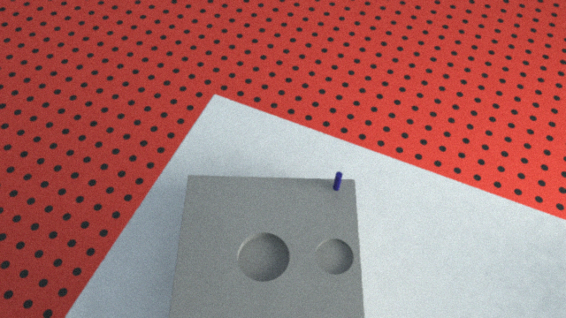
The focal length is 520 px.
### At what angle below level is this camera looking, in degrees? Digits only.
57

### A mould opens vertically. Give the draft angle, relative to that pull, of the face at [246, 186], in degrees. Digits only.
90

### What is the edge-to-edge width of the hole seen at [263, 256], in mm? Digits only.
50

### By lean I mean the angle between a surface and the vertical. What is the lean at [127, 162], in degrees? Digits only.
90

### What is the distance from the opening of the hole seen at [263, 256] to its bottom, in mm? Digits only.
9

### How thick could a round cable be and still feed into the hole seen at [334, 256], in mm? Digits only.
37

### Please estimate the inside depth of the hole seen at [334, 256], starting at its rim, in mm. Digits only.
6

